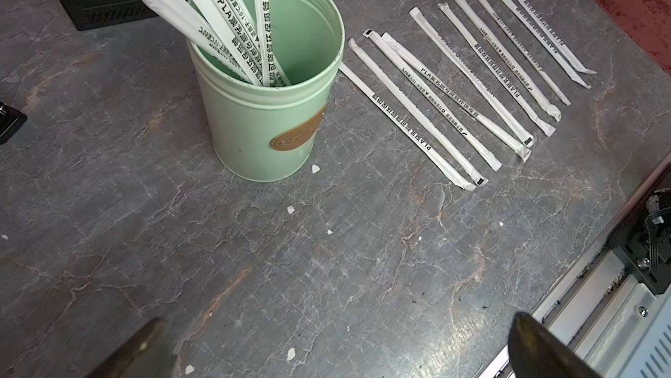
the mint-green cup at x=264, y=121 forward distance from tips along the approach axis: 16 centimetres.
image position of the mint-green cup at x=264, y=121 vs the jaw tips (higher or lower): Higher.
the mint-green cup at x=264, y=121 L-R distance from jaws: 5 centimetres left.
